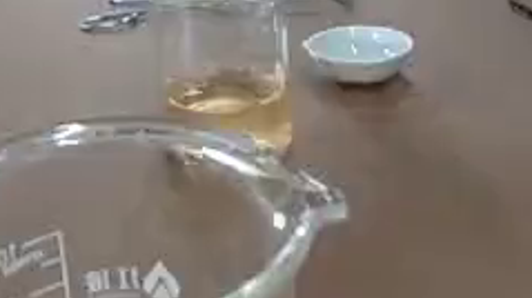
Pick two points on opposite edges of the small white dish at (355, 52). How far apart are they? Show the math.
Physical span ~ 6.3 cm
Edges: (308, 55), (410, 55)
Span in the image = 410 - 308 = 102 px
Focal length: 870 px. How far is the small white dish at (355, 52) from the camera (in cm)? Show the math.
Depth = focal length * physical span / span in the image = 870 * 6.3 / 102 = 53.7 cm
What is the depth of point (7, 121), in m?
0.552
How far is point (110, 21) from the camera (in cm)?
74.9
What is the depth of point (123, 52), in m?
0.666
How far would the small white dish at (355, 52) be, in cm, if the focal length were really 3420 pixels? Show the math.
Depth = focal length * physical span / span in the image = 3420 * 6.3 / 102 = 211.2 cm
